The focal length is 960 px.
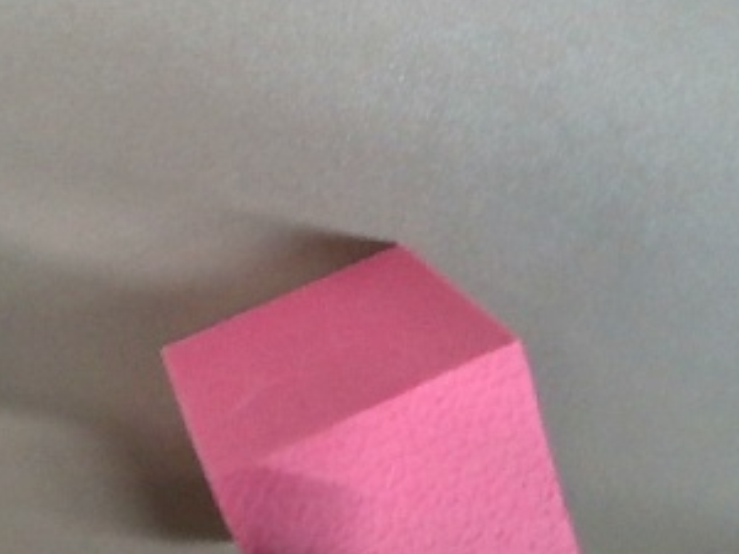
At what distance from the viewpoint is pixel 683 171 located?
0.24m

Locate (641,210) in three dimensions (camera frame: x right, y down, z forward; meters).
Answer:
(0.065, -0.016, 0.241)

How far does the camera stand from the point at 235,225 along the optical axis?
209 mm

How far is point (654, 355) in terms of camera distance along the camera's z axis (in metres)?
0.26

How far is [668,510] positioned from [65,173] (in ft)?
0.62

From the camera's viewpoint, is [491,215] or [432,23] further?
[491,215]

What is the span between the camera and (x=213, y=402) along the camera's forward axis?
0.610 feet

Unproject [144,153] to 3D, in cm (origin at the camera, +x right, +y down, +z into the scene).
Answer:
(-4.8, -2.6, 19.7)

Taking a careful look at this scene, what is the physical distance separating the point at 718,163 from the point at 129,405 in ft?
0.50

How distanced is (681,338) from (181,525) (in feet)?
0.45

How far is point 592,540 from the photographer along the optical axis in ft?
0.89

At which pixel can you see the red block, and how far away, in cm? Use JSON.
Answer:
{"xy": [375, 466], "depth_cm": 17.2}

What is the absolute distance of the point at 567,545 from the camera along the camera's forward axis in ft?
0.63

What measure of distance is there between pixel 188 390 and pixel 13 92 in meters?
0.07

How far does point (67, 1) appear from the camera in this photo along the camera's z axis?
183 millimetres

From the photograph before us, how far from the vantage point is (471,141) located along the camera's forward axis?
0.723 feet

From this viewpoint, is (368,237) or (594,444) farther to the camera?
(594,444)
